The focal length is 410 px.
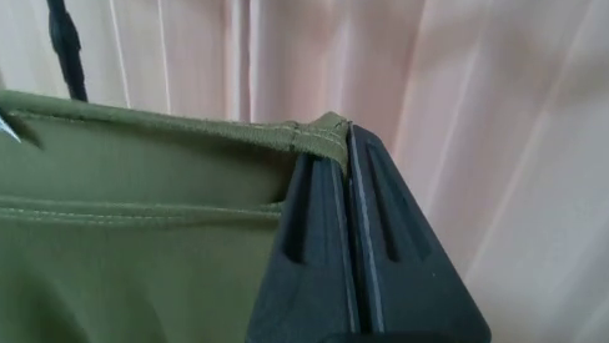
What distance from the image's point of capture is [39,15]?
90.4cm

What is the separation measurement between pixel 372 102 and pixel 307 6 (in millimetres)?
174

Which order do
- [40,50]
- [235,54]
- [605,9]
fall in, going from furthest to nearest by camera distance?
1. [40,50]
2. [235,54]
3. [605,9]

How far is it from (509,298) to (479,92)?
1.302ft

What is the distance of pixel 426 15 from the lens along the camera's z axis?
20.69 inches

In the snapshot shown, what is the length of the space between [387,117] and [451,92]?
101mm

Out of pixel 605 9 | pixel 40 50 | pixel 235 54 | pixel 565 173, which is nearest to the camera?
pixel 605 9

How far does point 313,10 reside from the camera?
597 mm

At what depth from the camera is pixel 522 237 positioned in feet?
2.102

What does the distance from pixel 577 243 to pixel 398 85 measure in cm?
36.3

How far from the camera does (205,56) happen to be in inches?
28.23

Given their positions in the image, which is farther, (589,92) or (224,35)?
(224,35)

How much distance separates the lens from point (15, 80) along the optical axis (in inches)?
41.87

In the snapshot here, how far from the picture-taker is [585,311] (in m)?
0.668

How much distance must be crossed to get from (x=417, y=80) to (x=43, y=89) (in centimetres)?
95.7

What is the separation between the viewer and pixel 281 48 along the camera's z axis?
0.638 metres

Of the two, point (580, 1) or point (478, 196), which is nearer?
point (580, 1)

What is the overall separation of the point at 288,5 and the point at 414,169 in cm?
33.0

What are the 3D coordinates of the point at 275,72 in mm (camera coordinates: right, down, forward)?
(-47, -163, 669)

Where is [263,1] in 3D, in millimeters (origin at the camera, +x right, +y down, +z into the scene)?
(-61, -260, 612)

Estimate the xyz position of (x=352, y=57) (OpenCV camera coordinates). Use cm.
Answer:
(7.4, -17.2, 60.9)

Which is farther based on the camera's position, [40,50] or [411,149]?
[40,50]

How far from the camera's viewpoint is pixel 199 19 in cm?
67.6
